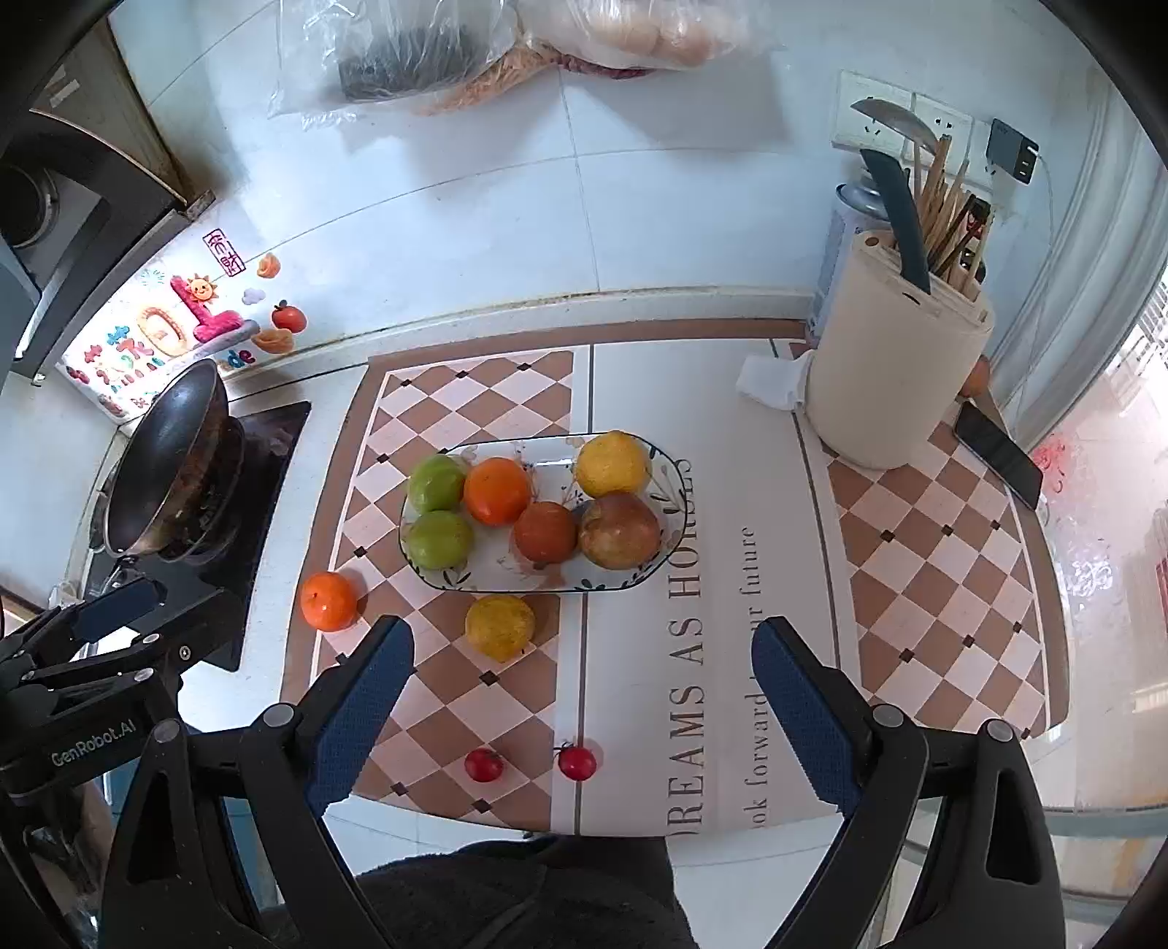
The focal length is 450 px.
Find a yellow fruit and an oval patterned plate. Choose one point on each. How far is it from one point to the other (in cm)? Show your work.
Yellow fruit: at (498, 628), depth ≈ 34.4 cm
Oval patterned plate: at (512, 580), depth ≈ 39.9 cm
Gap across the image ≈ 2.9 cm
Depth gap = 39.9 − 34.4 = 5.5 cm
Total distance = √(gap across the image² + depth gap²) = √(2.9² + 5.5²) = 6.2 cm
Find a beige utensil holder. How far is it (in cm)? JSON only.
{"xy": [891, 378], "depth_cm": 30.9}
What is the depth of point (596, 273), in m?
0.497
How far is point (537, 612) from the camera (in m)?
0.398
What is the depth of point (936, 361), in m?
0.269
